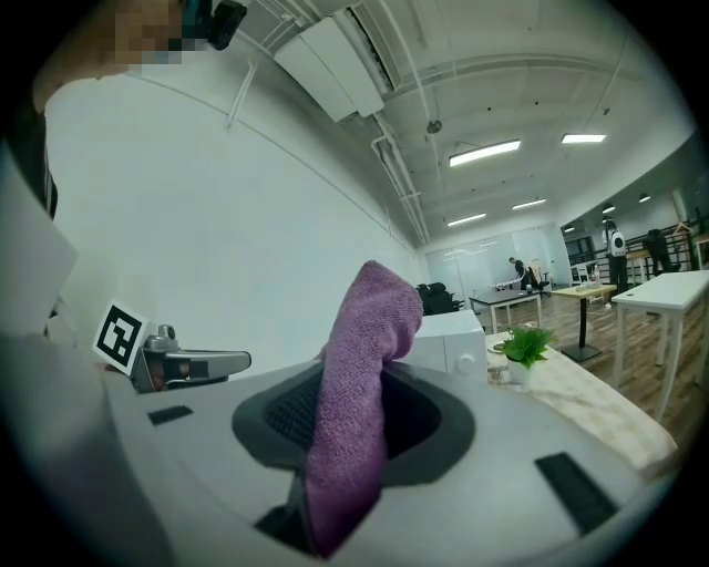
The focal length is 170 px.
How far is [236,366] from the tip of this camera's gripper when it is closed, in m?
0.16

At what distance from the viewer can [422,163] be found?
289.4cm

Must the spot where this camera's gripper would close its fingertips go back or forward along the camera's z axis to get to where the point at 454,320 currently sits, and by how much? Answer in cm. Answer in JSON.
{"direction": "forward", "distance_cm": 36.8}

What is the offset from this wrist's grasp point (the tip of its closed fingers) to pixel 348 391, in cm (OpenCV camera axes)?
(0.4, -0.4, -3.9)

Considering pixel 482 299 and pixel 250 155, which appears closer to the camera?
pixel 250 155

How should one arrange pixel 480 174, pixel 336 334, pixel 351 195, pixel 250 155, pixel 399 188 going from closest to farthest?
pixel 336 334
pixel 250 155
pixel 351 195
pixel 399 188
pixel 480 174

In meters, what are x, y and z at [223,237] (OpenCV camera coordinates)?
(-0.505, -0.171, 0.539)

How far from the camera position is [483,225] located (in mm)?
4228

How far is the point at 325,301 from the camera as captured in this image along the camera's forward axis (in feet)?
3.29

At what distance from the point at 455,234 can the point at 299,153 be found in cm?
525.4

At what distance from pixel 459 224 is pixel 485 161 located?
2251 mm

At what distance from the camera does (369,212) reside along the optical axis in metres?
2.10

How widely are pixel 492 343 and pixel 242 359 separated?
3.499 feet

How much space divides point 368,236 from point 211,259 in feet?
5.31

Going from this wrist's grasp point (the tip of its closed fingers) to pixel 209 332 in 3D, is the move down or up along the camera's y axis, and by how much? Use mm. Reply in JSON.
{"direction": "down", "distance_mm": 116}

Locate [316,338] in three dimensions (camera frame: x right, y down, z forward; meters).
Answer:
(-0.204, 0.305, 0.863)

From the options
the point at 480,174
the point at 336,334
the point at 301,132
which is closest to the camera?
the point at 336,334

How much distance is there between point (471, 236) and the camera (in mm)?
4466

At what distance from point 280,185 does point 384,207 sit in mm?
2492

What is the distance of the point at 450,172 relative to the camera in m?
3.16

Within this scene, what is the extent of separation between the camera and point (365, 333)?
0.09 meters

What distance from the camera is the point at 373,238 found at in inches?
80.48

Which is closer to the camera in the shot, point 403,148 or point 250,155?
point 250,155

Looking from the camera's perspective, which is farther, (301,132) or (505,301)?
(505,301)

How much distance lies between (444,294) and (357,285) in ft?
8.40

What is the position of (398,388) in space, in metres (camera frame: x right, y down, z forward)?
(0.020, 0.049, 0.067)

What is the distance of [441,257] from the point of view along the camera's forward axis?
501.4 cm
